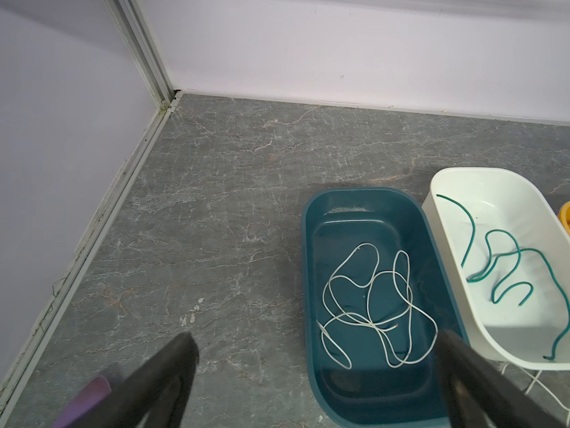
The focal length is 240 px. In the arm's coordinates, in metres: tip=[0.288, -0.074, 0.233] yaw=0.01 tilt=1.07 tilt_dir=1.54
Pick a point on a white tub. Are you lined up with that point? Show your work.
White tub: at (513, 333)
Where the gripper would land if it went straight down: (294, 376)
Error right in the picture: about 0.278 m
Error up in the picture: about 0.040 m
Picture right, in the arm's axes = (cos(yaw), sin(yaw)) = (cos(0.01), sin(0.01)) = (1.000, 0.010)
Picture up, in the arm's axes = (-sin(yaw), cos(yaw)) = (-0.010, 1.000)
Move = error right * picture right + error up * picture up = 0.278 * (1.000, 0.010) + 0.040 * (-0.010, 1.000) = (0.278, 0.043) m
Goal = tip + move = (0.288, -0.074) + (0.278, 0.043) = (0.566, -0.031) m
Length of the move = sqrt(0.278^2 + 0.043^2) = 0.281 m
Lined up (within 0.02 m)? 0.281 >= 0.02, so no
